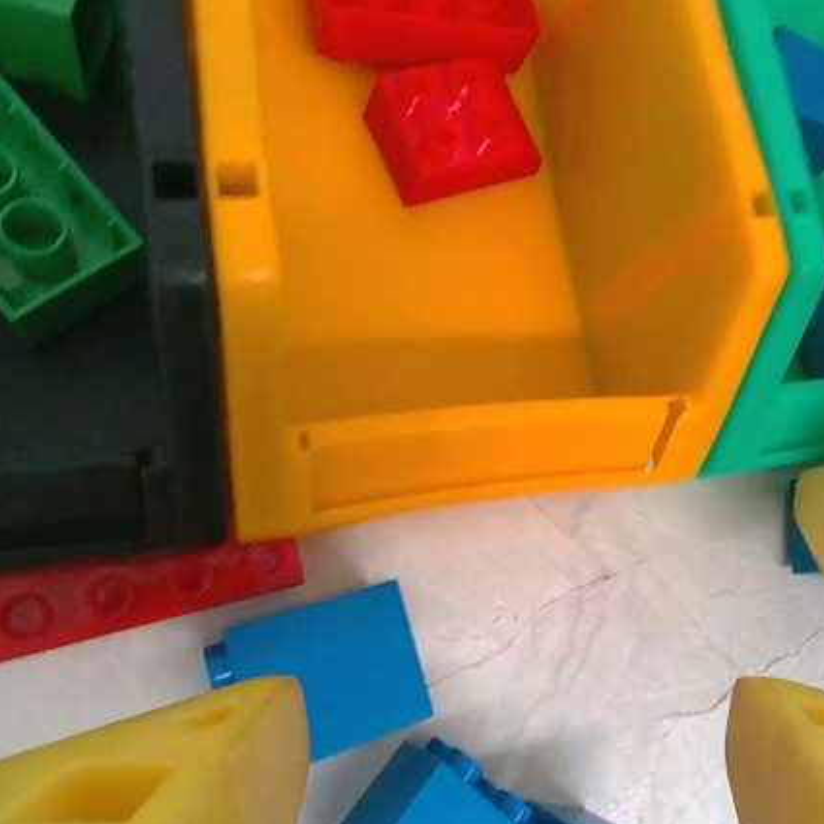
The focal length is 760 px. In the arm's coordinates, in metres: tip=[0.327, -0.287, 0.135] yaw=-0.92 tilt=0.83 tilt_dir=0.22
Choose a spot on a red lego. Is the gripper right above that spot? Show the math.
Red lego: pixel (448, 128)
Going straight down, the gripper lands at: (361, 692)
Error right in the picture ≈ 0.019 m
Error up in the picture ≈ 0.152 m
Picture right, in the arm's axes = (cos(yaw), sin(yaw)) = (cos(-0.92), sin(-0.92)) = (0.606, -0.796)
Picture up, in the arm's axes = (-sin(yaw), cos(yaw)) = (0.796, 0.606)
Move = error right * picture right + error up * picture up = 0.019 * (0.606, -0.796) + 0.152 * (0.796, 0.606) = (0.133, 0.077) m
New position = tip + move = (0.327, -0.287) + (0.133, 0.077) = (0.460, -0.210) m
Length of the move = sqrt(0.133^2 + 0.077^2) = 0.154 m
Lined up (within 0.02 m)? 0.154 >= 0.02, so no
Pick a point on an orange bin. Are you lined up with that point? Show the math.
Orange bin: pixel (551, 332)
Going straight down, the gripper lands at: (361, 692)
Error right in the picture ≈ 0.060 m
Error up in the picture ≈ 0.103 m
Picture right, in the arm's axes = (cos(yaw), sin(yaw)) = (cos(-0.92), sin(-0.92)) = (0.606, -0.796)
Picture up, in the arm's axes = (-sin(yaw), cos(yaw)) = (0.796, 0.606)
Move = error right * picture right + error up * picture up = 0.060 * (0.606, -0.796) + 0.103 * (0.796, 0.606) = (0.118, 0.015) m
New position = tip + move = (0.327, -0.287) + (0.118, 0.015) = (0.445, -0.272) m
Length of the move = sqrt(0.118^2 + 0.015^2) = 0.119 m
Lined up (within 0.02 m)? 0.119 >= 0.02, so no
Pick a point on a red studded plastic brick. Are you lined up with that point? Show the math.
Red studded plastic brick: pixel (55, 605)
Going straight down, the gripper lands at: (361, 692)
Error right in the picture ≈ -0.062 m
Error up in the picture ≈ 0.019 m
Picture right, in the arm's axes = (cos(yaw), sin(yaw)) = (cos(-0.92), sin(-0.92)) = (0.606, -0.796)
Picture up, in the arm's axes = (-sin(yaw), cos(yaw)) = (0.796, 0.606)
Move = error right * picture right + error up * picture up = -0.062 * (0.606, -0.796) + 0.019 * (0.796, 0.606) = (-0.022, 0.061) m
New position = tip + move = (0.327, -0.287) + (-0.022, 0.061) = (0.305, -0.226) m
Length of the move = sqrt((-0.022)^2 + 0.061^2) = 0.065 m
Lined up (within 0.02 m)? 0.065 >= 0.02, so no
